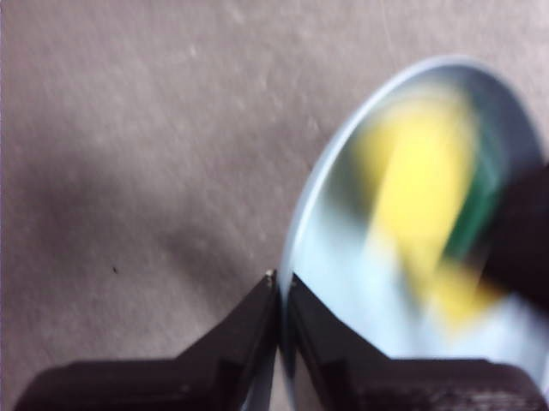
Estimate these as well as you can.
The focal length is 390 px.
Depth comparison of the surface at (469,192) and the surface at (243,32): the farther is the surface at (243,32).
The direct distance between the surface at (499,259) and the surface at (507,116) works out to 3.0 in.
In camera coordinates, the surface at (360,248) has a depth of 6.2 in.
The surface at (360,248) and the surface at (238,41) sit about 13.0 in from each other.
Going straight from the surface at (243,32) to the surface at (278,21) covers 2.0 in.
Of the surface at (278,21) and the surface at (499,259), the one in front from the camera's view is the surface at (499,259).
